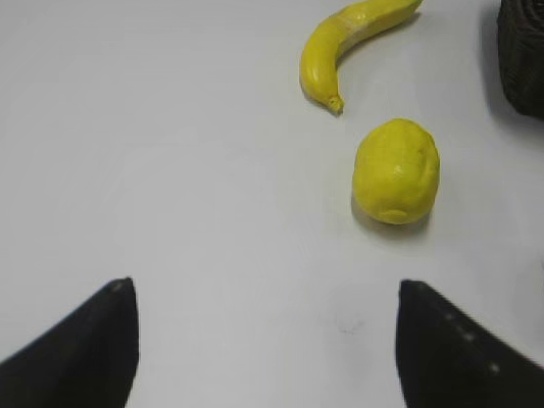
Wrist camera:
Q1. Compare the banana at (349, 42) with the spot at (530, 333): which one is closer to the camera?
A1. spot at (530, 333)

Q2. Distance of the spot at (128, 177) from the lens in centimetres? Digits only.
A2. 41.2

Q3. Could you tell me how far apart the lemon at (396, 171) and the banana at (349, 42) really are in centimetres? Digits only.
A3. 19.1

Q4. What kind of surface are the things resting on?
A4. A smooth, plain white surface, like a tabletop

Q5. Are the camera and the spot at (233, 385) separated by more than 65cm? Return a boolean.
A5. False

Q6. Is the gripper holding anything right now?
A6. No, the gripper is open and nothing is between its jaws.

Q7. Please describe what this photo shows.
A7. A banana and a rounded yellow fruit that looks like a lemon lie on a plain white surface. Part of a dark brown object with a woven look is at the top right corner. Two dark gripper jaws show at the bottom of the view.

